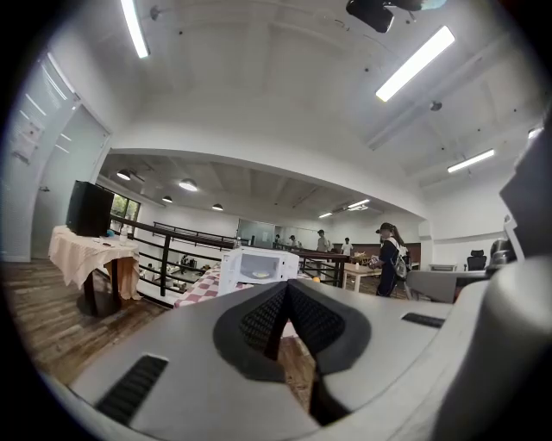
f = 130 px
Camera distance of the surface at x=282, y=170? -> Maybe 73.6 in.
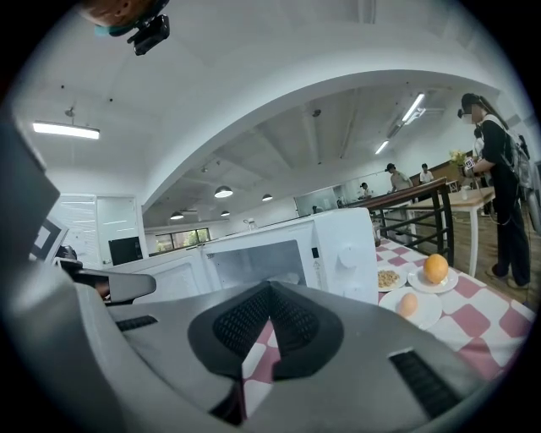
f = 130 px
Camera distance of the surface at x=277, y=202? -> Maybe 180.1 in.
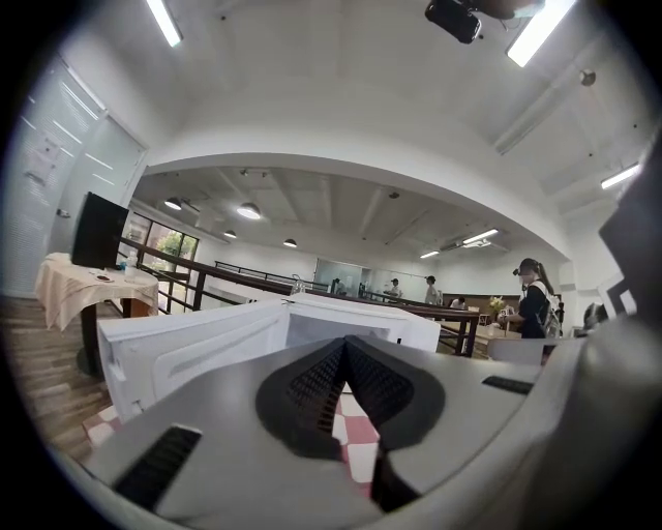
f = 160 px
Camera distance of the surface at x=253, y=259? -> Maybe 168.9 in.
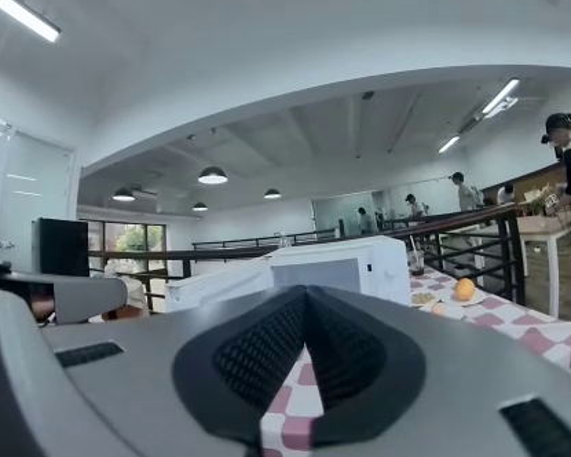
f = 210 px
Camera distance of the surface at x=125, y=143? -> Maybe 75.3 in.
